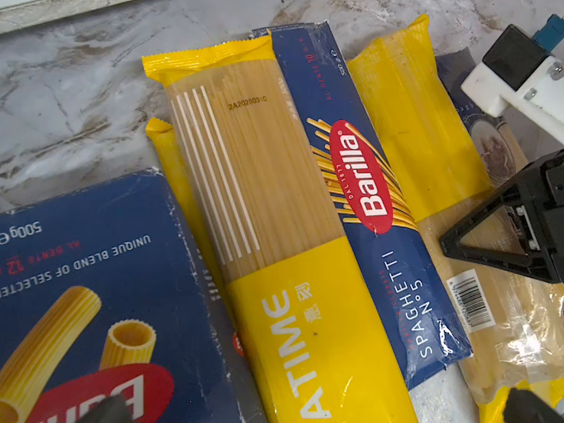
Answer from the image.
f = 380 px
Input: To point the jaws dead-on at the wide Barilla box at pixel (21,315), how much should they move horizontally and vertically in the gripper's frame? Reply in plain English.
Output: To line the gripper up with the wide Barilla box at pixel (21,315) in its own frame, it should move 13.4 centimeters to the left and 3.3 centimeters down.
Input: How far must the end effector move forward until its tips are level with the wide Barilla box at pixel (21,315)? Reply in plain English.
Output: In the pointing direction, the distance still to close between the jaws and the wide Barilla box at pixel (21,315) is 6.7 centimeters.
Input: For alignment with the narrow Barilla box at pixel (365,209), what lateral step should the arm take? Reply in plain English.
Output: Taken left-right from the claw, the narrow Barilla box at pixel (365,209) is located 3.2 centimeters to the right.
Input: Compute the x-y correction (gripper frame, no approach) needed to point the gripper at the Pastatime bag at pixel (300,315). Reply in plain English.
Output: To line the gripper up with the Pastatime bag at pixel (300,315) in its own frame, it should move 1.1 centimeters to the left and 6.7 centimeters down.
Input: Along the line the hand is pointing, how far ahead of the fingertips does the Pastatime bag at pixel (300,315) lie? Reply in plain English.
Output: The remaining forward travel before the fingers are even with the Pastatime bag at pixel (300,315) is 10.4 centimeters.
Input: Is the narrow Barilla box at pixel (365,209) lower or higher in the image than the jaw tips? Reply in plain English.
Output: The narrow Barilla box at pixel (365,209) is higher in the image.
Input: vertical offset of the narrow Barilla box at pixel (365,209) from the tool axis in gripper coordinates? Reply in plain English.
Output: In the gripper frame, the vertical correction needed to align with the narrow Barilla box at pixel (365,209) is 3.9 centimeters down.
